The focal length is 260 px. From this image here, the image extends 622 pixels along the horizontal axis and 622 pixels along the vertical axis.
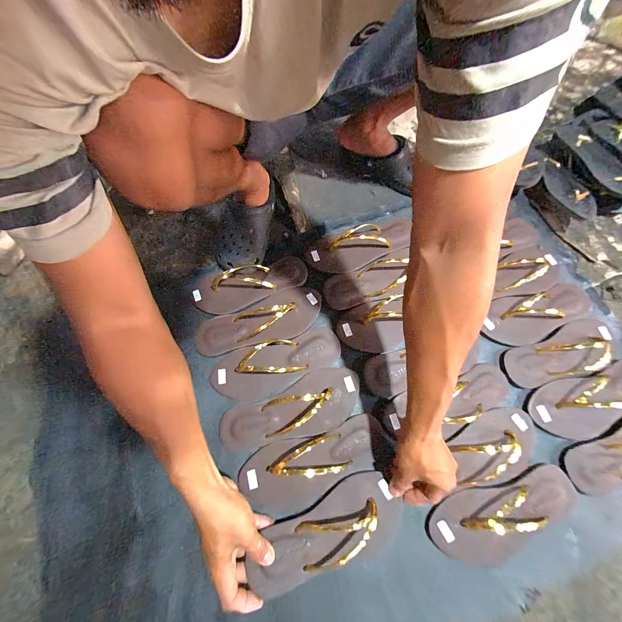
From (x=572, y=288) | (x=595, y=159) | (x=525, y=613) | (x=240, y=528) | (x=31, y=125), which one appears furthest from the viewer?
(x=595, y=159)

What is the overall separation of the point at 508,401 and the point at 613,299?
0.357 meters

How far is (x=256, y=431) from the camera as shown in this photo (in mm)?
429

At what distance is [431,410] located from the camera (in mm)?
307

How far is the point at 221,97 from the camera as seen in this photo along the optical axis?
8.64 inches

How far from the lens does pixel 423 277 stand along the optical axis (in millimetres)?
266

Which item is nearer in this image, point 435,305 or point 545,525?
point 435,305

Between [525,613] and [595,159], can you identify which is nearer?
[525,613]

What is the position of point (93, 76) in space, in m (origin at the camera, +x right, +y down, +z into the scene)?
(-0.132, -0.142, 0.159)

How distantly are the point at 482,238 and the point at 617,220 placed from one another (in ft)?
2.293

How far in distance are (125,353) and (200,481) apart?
0.568 feet

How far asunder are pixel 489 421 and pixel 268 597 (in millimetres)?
417

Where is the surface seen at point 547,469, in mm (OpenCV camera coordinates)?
(378, 253, 420)

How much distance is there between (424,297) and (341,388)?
0.795 ft

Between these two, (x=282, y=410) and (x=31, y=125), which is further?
(x=282, y=410)

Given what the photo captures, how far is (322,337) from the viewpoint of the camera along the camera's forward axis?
47.9 centimetres

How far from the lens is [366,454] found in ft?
1.368

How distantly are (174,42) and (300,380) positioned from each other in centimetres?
41.4

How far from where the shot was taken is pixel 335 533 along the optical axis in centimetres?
36.7

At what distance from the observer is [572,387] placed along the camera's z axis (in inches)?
17.99

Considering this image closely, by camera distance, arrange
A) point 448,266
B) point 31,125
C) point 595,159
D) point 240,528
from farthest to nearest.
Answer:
point 595,159
point 240,528
point 448,266
point 31,125

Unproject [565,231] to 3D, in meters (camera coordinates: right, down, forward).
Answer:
(0.569, -0.178, 0.586)

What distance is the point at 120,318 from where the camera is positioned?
26.5 centimetres
